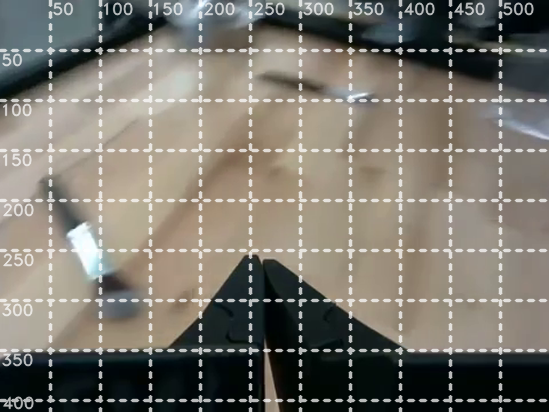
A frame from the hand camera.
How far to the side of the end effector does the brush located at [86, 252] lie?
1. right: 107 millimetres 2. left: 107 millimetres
2
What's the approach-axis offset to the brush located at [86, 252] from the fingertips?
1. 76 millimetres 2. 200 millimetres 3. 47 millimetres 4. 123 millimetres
4
